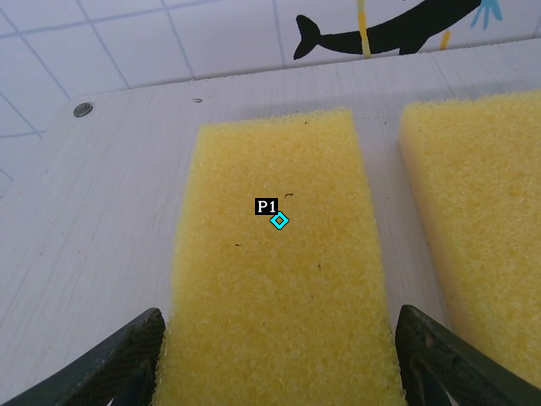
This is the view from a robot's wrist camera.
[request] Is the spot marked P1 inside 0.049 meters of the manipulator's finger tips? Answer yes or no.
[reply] Yes.
